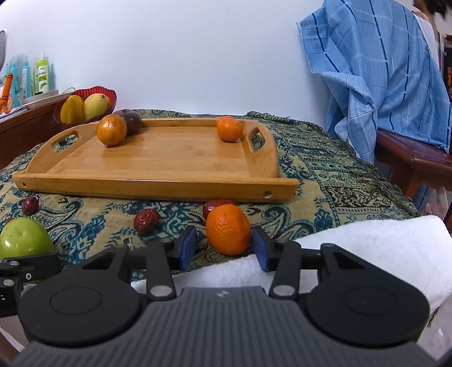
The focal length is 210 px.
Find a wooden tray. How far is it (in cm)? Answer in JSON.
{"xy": [176, 158], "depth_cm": 28.1}
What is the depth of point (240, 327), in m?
0.043
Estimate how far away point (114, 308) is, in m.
0.044
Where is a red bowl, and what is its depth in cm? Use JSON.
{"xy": [88, 91], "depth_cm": 59.2}
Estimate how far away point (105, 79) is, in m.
0.678
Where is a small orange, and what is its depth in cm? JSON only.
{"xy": [228, 229], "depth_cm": 14.2}
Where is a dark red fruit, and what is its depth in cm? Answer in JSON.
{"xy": [146, 219], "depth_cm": 17.2}
